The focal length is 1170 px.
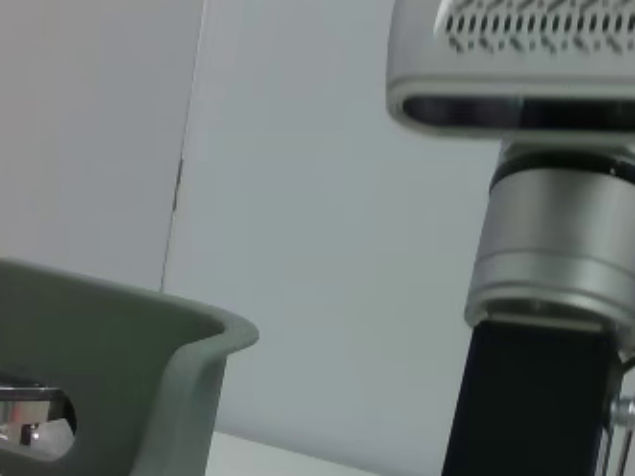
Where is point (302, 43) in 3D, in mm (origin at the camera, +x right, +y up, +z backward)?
(-11, 142, -870)

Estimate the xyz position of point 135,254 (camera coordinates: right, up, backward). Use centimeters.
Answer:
(-13.3, -1.2, -85.4)

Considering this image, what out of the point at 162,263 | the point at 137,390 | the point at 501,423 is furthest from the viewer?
the point at 162,263

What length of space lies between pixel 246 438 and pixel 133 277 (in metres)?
0.16

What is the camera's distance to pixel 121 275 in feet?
2.79

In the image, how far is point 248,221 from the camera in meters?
0.90

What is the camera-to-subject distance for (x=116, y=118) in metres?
0.80

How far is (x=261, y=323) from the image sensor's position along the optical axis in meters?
0.90

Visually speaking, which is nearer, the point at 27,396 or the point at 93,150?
the point at 27,396

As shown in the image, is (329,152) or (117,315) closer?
(117,315)

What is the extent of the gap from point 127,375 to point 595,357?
0.485 ft

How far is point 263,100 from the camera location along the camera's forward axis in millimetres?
883

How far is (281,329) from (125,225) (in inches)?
5.81

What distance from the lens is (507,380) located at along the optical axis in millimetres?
325

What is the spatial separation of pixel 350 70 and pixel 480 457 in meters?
0.57

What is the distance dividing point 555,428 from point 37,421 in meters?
0.30

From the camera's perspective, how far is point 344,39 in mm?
860

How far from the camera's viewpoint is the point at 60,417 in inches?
21.82

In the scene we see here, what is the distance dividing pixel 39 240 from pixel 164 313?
1.291ft

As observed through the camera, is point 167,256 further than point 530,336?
Yes

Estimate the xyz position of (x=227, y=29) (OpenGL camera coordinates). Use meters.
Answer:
(-0.067, 0.154, -0.886)

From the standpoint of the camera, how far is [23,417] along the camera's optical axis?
54.3 cm

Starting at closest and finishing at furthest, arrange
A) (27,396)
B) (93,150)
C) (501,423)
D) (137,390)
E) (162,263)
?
(501,423) → (137,390) → (27,396) → (93,150) → (162,263)
